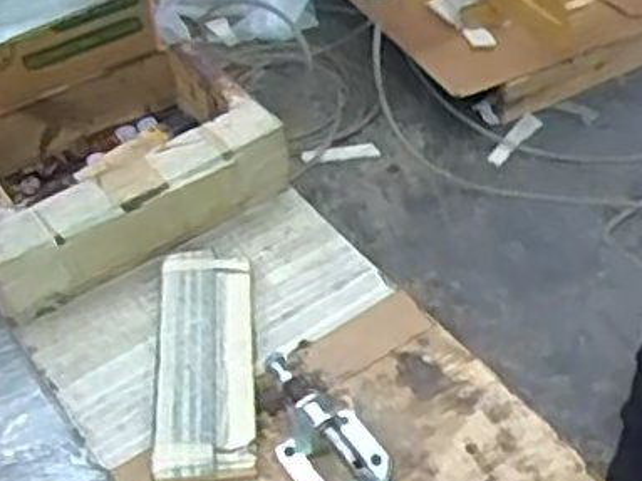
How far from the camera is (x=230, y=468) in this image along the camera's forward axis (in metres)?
0.586

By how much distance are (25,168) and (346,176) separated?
4.139 feet

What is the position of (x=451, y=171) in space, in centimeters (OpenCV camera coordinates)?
(27.3, -14.3, 204.6)

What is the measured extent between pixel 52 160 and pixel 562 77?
155.9cm

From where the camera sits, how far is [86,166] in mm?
791

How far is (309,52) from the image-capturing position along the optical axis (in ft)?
7.730

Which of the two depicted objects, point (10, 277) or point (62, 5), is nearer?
point (10, 277)

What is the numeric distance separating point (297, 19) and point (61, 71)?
1671 millimetres

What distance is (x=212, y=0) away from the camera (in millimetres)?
2551

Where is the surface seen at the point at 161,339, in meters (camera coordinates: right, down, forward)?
(-0.108, 0.067, 0.649)

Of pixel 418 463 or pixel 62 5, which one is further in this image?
pixel 62 5

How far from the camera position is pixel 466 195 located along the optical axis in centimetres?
198.1

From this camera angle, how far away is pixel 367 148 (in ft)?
6.950

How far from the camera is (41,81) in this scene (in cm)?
79.1

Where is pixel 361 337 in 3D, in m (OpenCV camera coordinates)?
(0.028, 0.068, 0.670)

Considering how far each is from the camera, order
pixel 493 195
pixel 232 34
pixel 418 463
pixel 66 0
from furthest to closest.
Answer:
pixel 232 34
pixel 493 195
pixel 66 0
pixel 418 463

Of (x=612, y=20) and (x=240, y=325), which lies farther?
(x=612, y=20)

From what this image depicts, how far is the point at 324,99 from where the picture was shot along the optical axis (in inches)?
86.48

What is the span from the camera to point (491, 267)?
1823mm

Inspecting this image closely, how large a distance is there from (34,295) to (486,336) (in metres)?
1.095

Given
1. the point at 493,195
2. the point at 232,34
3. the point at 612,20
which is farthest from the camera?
the point at 232,34

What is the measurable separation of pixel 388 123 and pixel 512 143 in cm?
27.3

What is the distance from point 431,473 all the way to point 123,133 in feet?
1.395
